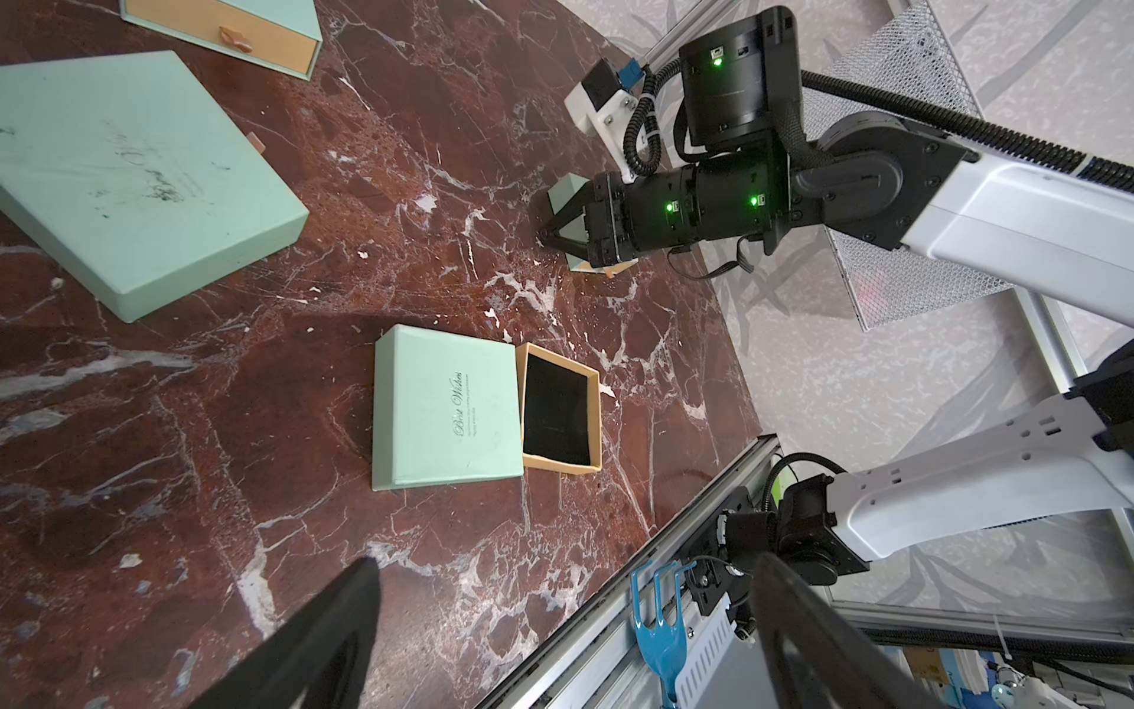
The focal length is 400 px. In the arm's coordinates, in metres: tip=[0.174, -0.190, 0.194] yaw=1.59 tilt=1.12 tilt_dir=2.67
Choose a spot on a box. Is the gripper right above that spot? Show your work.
Box: pixel (139, 188)
Going straight down, the gripper lands at: (323, 565)
Offset right in the image ≈ -0.120 m
Offset up in the image ≈ 0.144 m
Image right, in the arm's axes = (cos(yaw), sin(yaw)) = (cos(1.59), sin(1.59)) = (-0.019, 1.000)
Image up, in the arm's axes = (-sin(yaw), cos(yaw)) = (-1.000, -0.019)
Move = offset right × image right + offset up × image up = -0.120 × (-0.019, 1.000) + 0.144 × (-1.000, -0.019) = (-0.142, -0.123) m
New position = tip + move = (0.174, -0.190) + (-0.142, -0.123) = (0.032, -0.313) m
Length of the move = √((-0.142)² + (-0.123)²) = 0.188 m
Lined up (within 0.02 m)? 0.188 ≥ 0.02, so no
